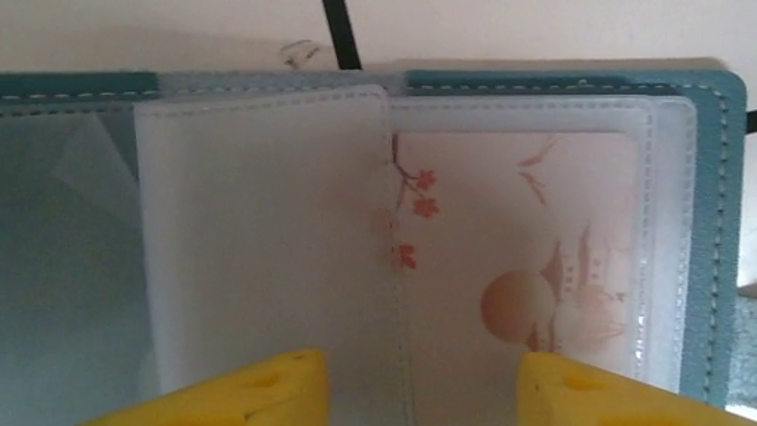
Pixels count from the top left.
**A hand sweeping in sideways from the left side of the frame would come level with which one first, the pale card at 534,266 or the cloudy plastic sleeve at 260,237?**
the cloudy plastic sleeve

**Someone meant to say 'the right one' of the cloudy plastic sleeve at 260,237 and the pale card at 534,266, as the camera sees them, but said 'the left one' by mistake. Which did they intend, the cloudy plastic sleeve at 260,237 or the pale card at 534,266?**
the pale card

